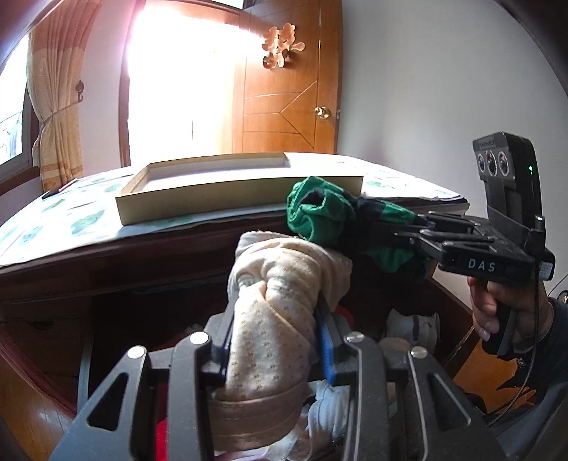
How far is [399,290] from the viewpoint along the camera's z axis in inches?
11.22

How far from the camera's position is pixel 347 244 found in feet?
0.53

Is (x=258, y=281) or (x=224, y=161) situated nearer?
(x=258, y=281)

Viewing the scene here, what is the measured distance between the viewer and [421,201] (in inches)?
11.83

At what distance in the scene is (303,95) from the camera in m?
0.93

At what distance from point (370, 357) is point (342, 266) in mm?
68

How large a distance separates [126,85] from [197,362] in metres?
1.32

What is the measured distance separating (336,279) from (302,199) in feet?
0.23

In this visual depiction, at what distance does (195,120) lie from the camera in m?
2.42

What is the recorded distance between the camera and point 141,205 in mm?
168

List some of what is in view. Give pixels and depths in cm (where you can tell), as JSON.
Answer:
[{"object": "rolled cream dotted underwear", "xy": [284, 270], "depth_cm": 9.4}, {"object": "shallow cardboard tray", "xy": [227, 206], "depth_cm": 20.6}, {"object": "open drawer", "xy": [456, 319], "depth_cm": 19.2}, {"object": "wooden door", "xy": [284, 106], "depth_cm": 102.8}, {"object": "green-patterned cover", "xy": [71, 227]}]

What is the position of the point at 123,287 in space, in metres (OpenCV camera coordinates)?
(-0.140, 0.040, 0.158)

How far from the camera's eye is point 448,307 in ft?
0.67

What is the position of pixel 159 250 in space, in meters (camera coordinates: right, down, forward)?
(-0.095, 0.006, 0.158)

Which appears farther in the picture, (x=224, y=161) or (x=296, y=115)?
(x=296, y=115)

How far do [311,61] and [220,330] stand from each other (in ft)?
4.03

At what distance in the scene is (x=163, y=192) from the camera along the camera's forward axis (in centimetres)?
17.2

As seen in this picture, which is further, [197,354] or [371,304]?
[371,304]
